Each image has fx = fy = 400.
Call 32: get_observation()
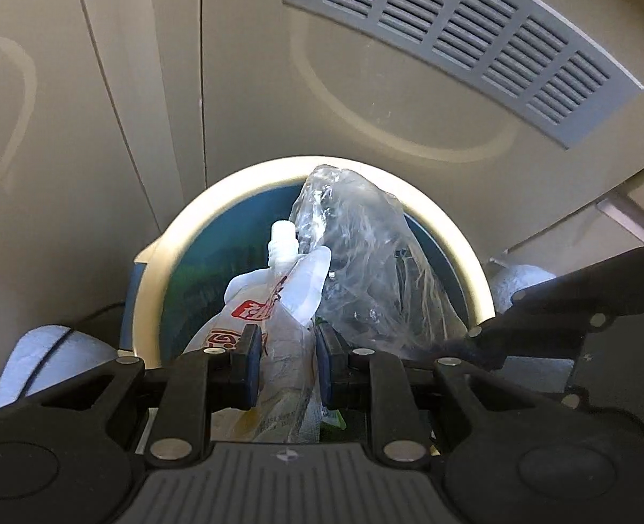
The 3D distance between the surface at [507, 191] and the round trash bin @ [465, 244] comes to 6cm.
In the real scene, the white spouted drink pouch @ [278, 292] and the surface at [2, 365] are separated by 26cm, point to point.
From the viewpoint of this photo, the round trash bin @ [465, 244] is 34cm away.
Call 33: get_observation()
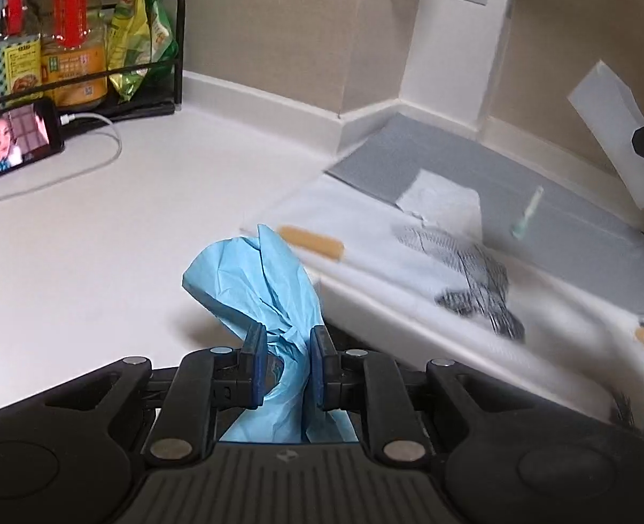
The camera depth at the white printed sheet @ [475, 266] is 36cm.
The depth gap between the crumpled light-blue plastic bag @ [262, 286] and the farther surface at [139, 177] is 24cm.
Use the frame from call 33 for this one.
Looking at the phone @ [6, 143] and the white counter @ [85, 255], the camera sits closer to the white counter.
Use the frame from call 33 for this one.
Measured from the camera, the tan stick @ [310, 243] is 34cm away.
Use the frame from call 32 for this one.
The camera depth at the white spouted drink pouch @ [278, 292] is 17cm.
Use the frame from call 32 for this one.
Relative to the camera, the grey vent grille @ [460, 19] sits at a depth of 20cm.
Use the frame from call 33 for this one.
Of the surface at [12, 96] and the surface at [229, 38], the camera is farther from the surface at [229, 38].
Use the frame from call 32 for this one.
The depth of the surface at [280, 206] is 36cm.
